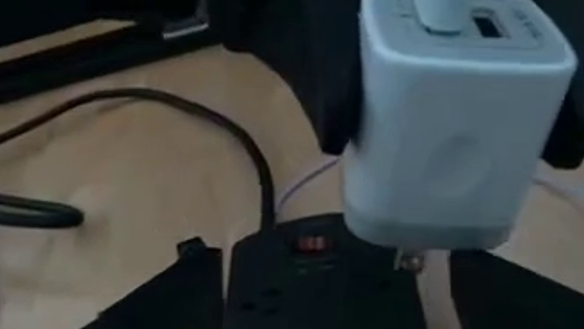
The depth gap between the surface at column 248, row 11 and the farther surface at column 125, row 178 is 30 cm.
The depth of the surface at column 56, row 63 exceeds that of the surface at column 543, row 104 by 54 cm.
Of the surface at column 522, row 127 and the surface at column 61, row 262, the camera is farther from the surface at column 61, row 262.
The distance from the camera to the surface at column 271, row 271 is 30 cm.
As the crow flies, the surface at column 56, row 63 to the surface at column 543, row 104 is 62 cm.
